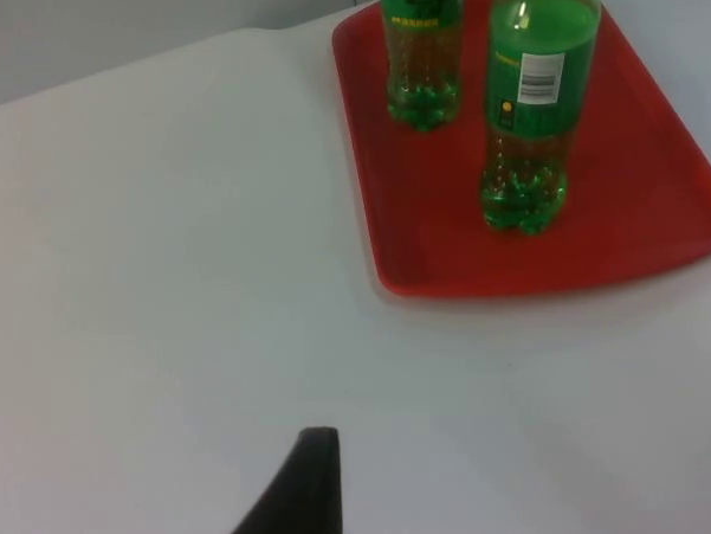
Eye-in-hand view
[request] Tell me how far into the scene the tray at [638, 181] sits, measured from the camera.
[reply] Roughly 55.1 cm.
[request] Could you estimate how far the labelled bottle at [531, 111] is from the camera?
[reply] Roughly 44.4 cm.
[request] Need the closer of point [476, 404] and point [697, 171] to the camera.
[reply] Point [476, 404].
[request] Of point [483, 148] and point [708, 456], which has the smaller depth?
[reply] Point [708, 456].
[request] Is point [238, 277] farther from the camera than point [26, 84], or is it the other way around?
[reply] Point [26, 84].
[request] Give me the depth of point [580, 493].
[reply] Roughly 40.2 cm.
